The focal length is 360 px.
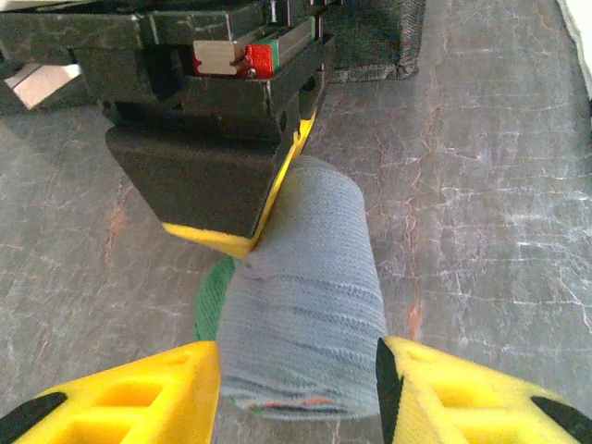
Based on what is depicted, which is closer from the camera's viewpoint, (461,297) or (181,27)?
(181,27)

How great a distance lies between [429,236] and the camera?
168 mm

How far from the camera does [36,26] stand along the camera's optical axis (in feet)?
0.254

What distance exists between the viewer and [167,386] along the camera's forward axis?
69mm

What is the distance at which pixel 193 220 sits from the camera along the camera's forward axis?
0.125 meters

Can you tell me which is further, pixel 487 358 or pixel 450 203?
pixel 450 203

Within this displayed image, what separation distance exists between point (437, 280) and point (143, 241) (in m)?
0.151

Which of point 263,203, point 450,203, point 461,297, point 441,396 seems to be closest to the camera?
point 441,396

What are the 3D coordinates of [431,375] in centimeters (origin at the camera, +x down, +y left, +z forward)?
(3.0, -2.7, 7.0)

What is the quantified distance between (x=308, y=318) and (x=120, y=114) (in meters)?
0.086

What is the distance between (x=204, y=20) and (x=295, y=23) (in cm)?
3.0

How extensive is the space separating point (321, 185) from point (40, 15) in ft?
0.297

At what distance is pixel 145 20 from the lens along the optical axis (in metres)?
0.072

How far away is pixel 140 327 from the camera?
6.90 inches

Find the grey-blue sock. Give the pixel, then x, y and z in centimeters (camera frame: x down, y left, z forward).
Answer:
(305,304), at (2.6, -0.5, 11.7)

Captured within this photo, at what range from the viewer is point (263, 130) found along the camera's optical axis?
9.9 centimetres

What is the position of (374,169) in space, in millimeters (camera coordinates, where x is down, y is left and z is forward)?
(-28, -43, 191)

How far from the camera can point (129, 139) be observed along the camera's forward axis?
0.366 ft
